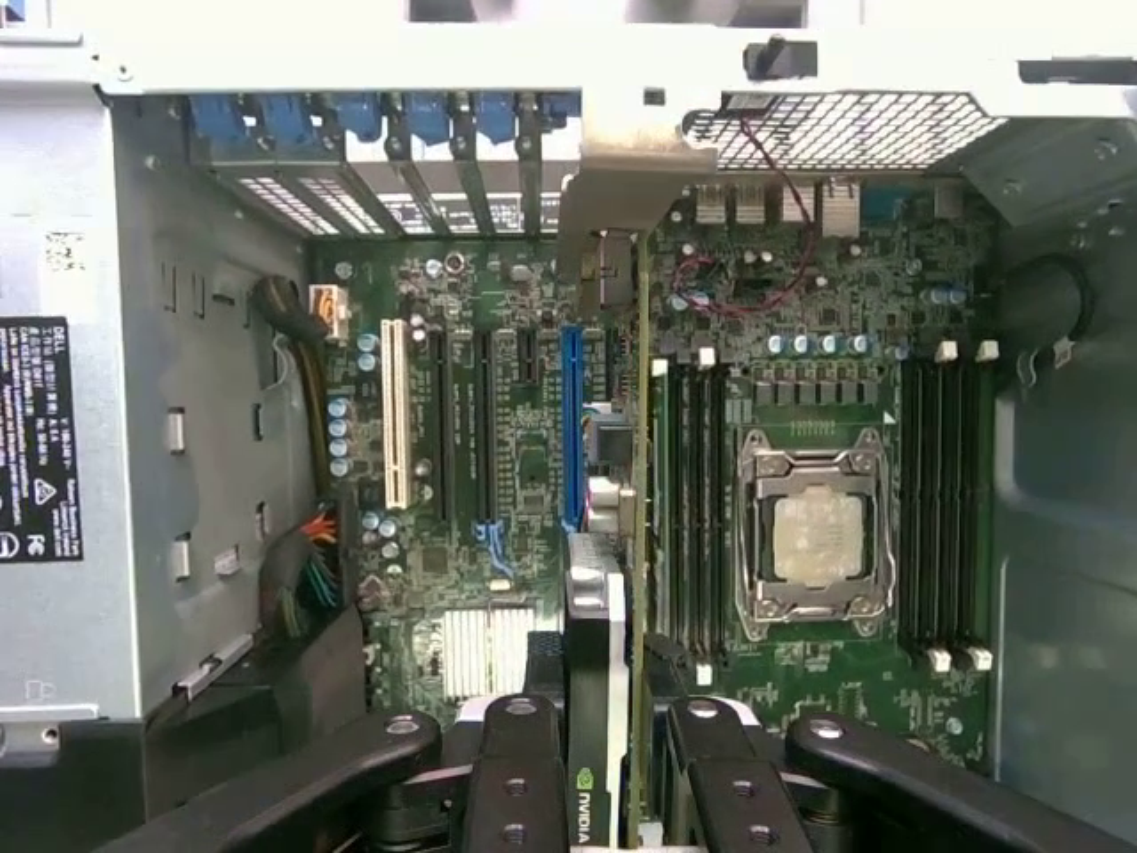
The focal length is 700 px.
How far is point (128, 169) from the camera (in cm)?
18.5
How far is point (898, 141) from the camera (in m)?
0.262
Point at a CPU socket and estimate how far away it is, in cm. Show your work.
Pixel: (814, 560)
Opposite edges: (815, 450), (815, 621)
Apparent span = 621 - 450 = 171 px
Physical span ≈ 8.3 cm
Distance from the camera = focal length * physical span / apparent span = 700 * 8.3 / 171 = 34.0 cm
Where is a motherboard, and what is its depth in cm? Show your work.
Pixel: (819, 390)
Opposite edges: (332, 468), (987, 476)
Apparent span = sqrt((987 - 332)^2 + (476 - 468)^2) = 655 px
Physical span ≈ 31.4 cm
Distance from the camera = focal length * physical span / apparent span = 700 * 31.4 / 655 = 33.6 cm
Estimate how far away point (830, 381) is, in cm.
33.5
